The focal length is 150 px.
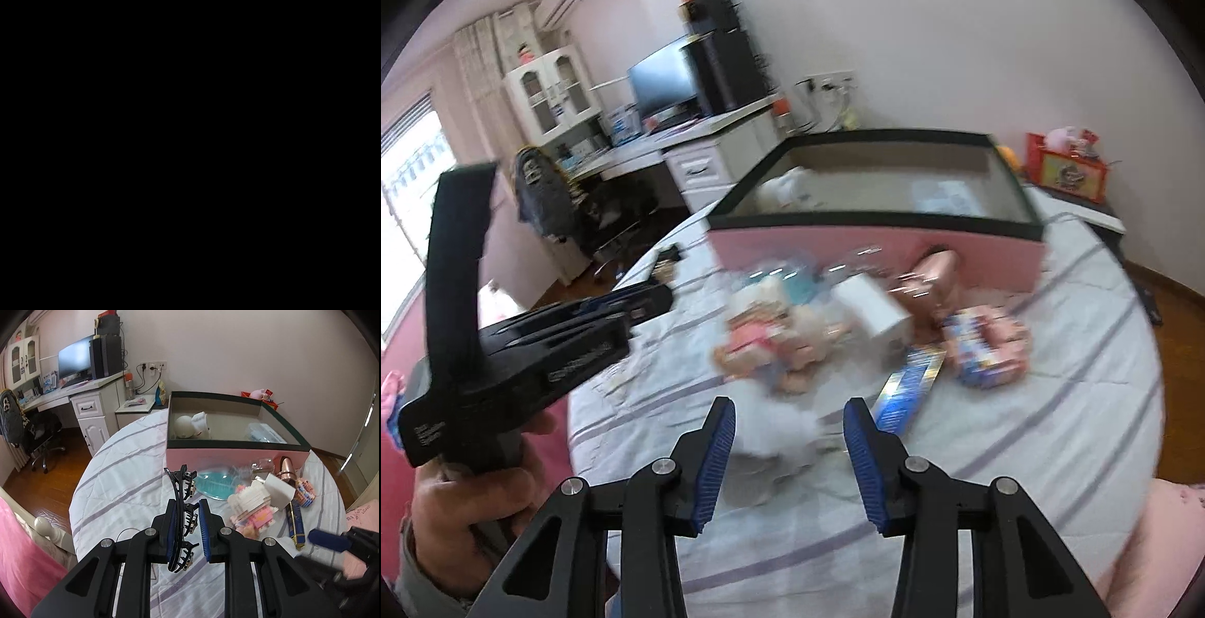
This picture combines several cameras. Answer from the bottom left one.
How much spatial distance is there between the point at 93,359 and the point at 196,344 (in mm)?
866

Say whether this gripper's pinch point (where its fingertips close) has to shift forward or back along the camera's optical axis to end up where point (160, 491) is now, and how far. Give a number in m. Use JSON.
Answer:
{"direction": "forward", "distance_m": 0.064}

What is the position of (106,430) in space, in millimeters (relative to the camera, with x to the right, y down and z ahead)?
(-615, -275, 983)

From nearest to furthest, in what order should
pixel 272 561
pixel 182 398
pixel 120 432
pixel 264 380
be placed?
pixel 272 561
pixel 120 432
pixel 182 398
pixel 264 380

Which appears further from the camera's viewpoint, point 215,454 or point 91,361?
point 91,361

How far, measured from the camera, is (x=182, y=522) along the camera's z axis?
10.7cm

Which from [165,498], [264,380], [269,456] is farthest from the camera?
[264,380]

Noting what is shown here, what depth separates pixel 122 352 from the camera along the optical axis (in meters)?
0.940

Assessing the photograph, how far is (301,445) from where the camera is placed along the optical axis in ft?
0.681

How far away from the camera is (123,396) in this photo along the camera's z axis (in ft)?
3.658

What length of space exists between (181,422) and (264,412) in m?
0.279

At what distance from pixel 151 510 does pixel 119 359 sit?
1347mm

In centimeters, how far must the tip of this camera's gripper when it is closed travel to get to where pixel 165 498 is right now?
6.3

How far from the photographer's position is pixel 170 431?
0.749 ft

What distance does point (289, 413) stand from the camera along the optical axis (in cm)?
129.5

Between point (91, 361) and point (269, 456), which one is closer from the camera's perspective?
point (269, 456)

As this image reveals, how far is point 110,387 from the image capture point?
2.921 feet

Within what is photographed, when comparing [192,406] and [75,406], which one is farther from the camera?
[75,406]

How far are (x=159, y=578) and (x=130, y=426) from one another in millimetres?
308

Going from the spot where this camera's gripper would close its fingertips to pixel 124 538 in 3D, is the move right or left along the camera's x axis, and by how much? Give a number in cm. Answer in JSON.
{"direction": "left", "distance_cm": 7.0}

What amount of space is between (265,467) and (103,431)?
1.131 metres

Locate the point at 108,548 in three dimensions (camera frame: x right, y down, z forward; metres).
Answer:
(-0.041, 0.044, 0.061)

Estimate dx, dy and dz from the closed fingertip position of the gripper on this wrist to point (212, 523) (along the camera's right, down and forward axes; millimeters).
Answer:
(17, 2, -43)

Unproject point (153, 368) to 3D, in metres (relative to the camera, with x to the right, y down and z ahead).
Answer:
(-0.294, -0.888, 1.096)

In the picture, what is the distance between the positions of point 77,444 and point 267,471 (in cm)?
187.3

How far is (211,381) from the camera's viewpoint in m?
1.181
